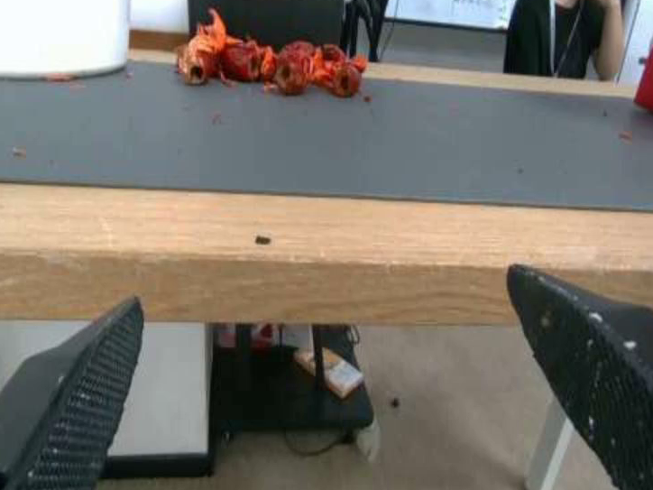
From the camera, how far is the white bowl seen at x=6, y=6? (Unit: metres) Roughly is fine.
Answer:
0.34
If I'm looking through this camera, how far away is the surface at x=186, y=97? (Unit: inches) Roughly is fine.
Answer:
15
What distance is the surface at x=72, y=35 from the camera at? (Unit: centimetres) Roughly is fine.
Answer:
38
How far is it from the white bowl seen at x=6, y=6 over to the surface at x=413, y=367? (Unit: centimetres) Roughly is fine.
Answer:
135
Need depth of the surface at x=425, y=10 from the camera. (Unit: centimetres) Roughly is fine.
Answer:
269
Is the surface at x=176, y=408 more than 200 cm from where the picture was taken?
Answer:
nope
